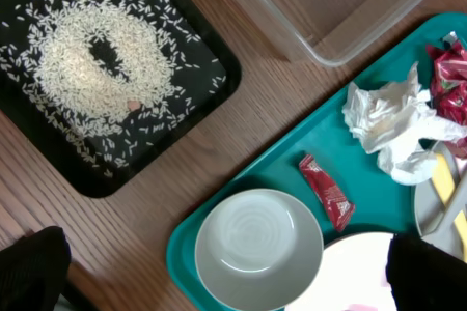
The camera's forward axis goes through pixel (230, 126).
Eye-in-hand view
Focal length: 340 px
- Locate the red candy wrapper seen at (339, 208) relative to the gripper fingertips. Express the answer as x, y, z in cm on the camera axes x right, y down, z forward.
= [11.5, 5.1, 25.2]
